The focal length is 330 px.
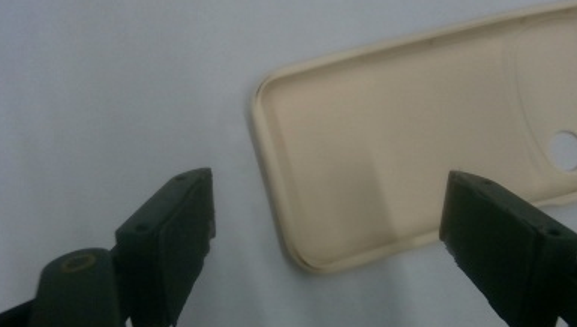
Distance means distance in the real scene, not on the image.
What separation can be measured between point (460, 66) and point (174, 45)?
124mm

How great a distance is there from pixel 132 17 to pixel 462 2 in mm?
144

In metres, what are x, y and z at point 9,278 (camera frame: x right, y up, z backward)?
(-0.109, -0.045, -0.130)

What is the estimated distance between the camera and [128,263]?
0.211 ft

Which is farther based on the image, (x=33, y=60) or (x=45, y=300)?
(x=33, y=60)

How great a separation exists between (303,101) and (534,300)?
10.1 cm

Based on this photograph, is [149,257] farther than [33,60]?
No

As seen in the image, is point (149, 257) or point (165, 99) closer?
point (149, 257)

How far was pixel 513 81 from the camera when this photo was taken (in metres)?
0.14

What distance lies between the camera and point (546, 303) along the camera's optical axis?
0.211 ft

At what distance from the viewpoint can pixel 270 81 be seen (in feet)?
0.45

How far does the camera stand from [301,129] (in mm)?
137

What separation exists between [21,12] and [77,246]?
99 mm

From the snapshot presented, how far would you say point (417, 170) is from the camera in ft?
0.45

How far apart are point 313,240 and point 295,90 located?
0.06 m

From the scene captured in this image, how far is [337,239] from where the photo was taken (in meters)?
0.13

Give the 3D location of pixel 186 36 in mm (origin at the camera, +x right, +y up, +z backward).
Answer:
(-43, 53, -139)

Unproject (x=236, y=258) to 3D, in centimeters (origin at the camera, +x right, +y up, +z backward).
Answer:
(-2.1, -3.9, -13.3)

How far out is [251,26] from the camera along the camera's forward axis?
140 millimetres

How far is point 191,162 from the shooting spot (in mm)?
135
